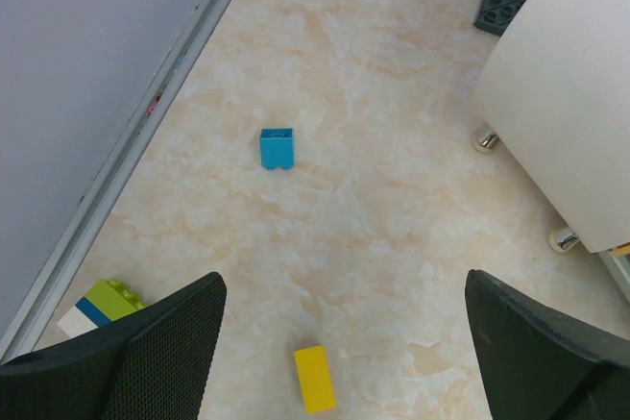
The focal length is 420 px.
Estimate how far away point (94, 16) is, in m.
0.369
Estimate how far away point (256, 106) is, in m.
0.431
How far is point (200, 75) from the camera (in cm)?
43.7
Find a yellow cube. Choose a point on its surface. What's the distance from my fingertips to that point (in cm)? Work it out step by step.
Where the fingertips would meet: at (344, 281), depth ≈ 14.9 cm
Yellow cube: at (311, 357), depth ≈ 34.2 cm
Forward = object depth - fingertip depth = 34.2 - 14.9 = 19.3 cm
Right of the fingertips ≈ -2.7 cm
Down from the fingertips ≈ 8.8 cm
Straight-line distance = √(forward² + right² + down²) = √(19.3² + (-2.7)² + 8.8²) = 21.4 cm
